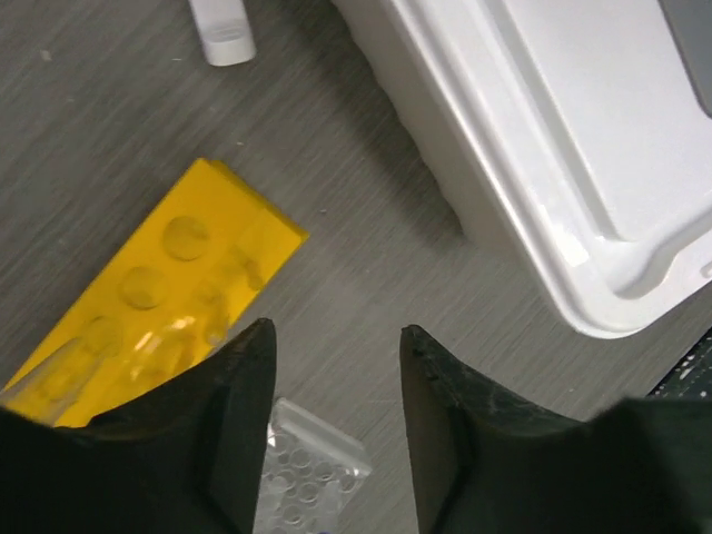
- what depth is the spot at (462,297) at
a: 1.416 m b: 0.182 m c: 0.714 m d: 0.360 m
- d
- what depth is the spot at (513,424) at
a: 0.032 m b: 0.047 m c: 0.070 m d: 0.021 m
- c
- what depth is the spot at (610,254) at
a: 0.316 m b: 0.205 m
- b
- what depth is the spot at (711,38) at
a: 0.040 m b: 0.018 m c: 0.088 m d: 0.193 m
- d
- what depth is the spot at (619,290) at
a: 0.122 m b: 0.211 m c: 0.071 m
- b
- what depth is the spot at (547,42) at
a: 0.361 m b: 0.083 m c: 0.752 m d: 0.174 m
- d
- Please give distance of the spot at (404,314) from the spot at (462,297).
a: 0.101 m b: 0.046 m c: 0.009 m d: 0.021 m
- b
